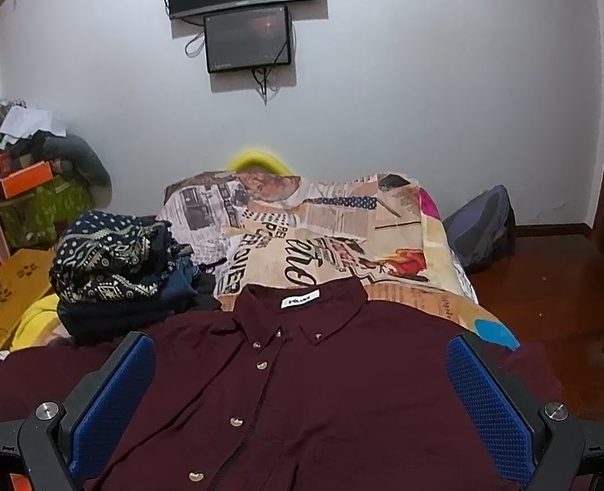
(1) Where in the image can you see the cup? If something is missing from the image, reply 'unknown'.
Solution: unknown
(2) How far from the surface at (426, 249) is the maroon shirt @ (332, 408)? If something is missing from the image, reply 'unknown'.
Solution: 60.0cm
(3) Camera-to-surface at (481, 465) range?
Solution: 21.9cm
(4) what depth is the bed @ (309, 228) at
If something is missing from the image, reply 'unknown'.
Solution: 85.0cm
